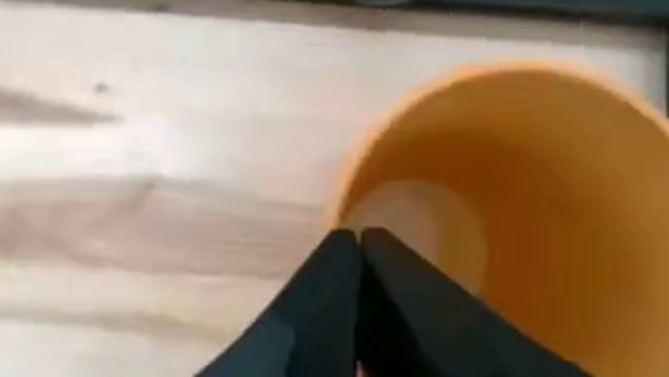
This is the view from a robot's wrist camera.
Question: Before grasping the cup, should you move the gripper right?
[A] Yes
[B] No
Answer: A

Question: What's the distance from my viewpoint to the cup?
[A] 0.167 m
[B] 0.081 m
Answer: A

